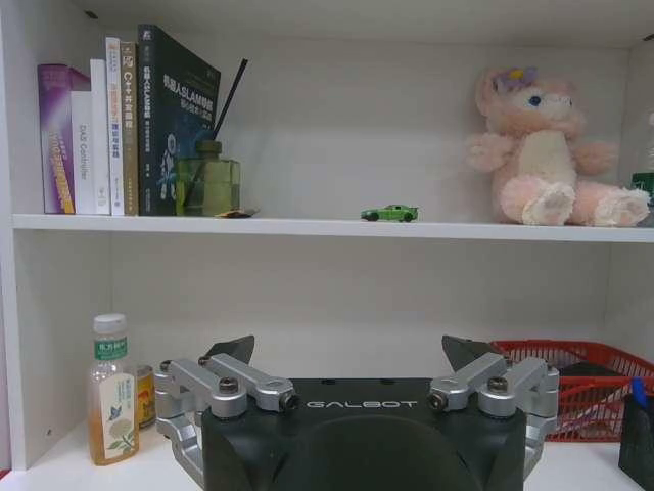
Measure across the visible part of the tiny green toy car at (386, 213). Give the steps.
Actual span ≈ 8.1 cm
Opposite edges: (361, 213), (417, 213)
Apparent span = 417 - 361 = 56 px
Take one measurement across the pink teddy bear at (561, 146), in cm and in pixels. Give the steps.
Actual span ≈ 24.5 cm
Opposite edges: (467, 145), (616, 148)
Apparent span = √((616 - 467)² + (148 - 145)²) = 149 px
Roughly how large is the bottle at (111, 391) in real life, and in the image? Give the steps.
Actual span ≈ 20.6 cm
Opposite edges: (108, 314), (114, 461)
Apparent span = √((114 - 108)² + (461 - 314)²) = 147 px
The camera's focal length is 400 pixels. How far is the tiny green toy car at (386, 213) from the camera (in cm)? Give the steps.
Depth = focal length × actual span / apparent span = 400 × 8.1 / 56 = 57.9 cm
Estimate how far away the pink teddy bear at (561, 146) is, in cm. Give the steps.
Depth = focal length × actual span / apparent span = 400 × 24.5 / 149 = 65.8 cm
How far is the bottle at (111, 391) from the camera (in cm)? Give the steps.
Depth = focal length × actual span / apparent span = 400 × 20.6 / 147 = 56.1 cm
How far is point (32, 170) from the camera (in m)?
0.54
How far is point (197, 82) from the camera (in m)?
0.66
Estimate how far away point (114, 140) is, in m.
0.55
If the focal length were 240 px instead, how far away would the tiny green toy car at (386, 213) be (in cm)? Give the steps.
Depth = focal length × actual span / apparent span = 240 × 8.1 / 56 = 34.7 cm
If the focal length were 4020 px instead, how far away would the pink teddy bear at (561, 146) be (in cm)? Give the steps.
Depth = focal length × actual span / apparent span = 4020 × 24.5 / 149 = 661.0 cm
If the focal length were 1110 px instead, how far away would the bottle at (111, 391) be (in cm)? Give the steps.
Depth = focal length × actual span / apparent span = 1110 × 20.6 / 147 = 155.6 cm
